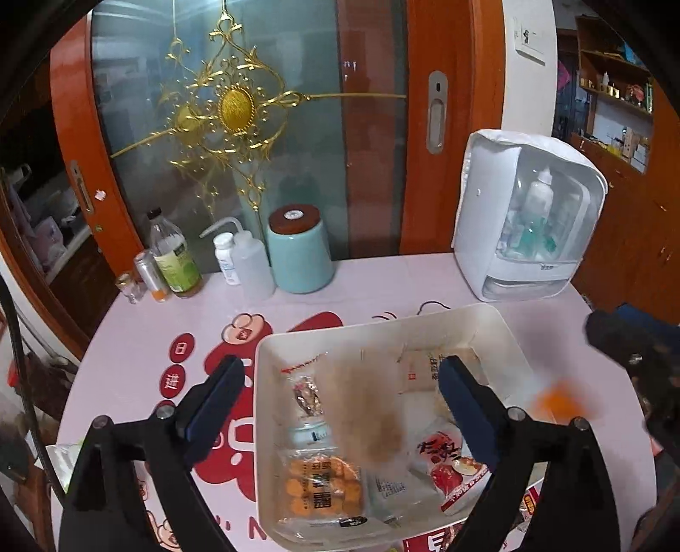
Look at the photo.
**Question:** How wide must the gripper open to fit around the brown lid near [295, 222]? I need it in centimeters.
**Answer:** 8.7 cm.

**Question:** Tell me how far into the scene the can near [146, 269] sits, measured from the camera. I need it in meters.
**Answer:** 0.424 m.

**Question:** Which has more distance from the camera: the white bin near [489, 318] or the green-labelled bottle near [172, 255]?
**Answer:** The green-labelled bottle.

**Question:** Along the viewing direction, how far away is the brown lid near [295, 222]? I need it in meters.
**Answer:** 0.407 m.

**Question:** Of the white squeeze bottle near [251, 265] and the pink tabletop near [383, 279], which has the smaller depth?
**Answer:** The white squeeze bottle.

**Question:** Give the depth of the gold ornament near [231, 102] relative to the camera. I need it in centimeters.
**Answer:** 33.3 cm.

